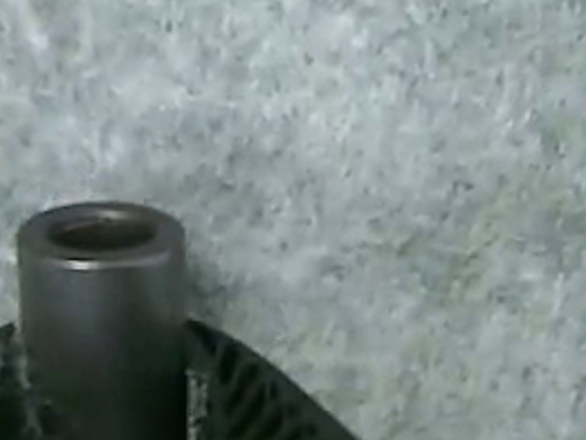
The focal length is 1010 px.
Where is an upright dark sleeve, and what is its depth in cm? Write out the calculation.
Position in the image: (102, 369)
Edges: (31, 374), (186, 370)
Span in the image = √((186 − 31)² + (374 − 370)²) = 155 px
True span ≈ 1.7 cm
Distance = focal length × true span ÷ span in the image = 1010 × 1.7 ÷ 155 = 11.1 cm
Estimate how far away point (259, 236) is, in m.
0.128
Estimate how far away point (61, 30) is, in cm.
12.1
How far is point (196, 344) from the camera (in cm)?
11.9
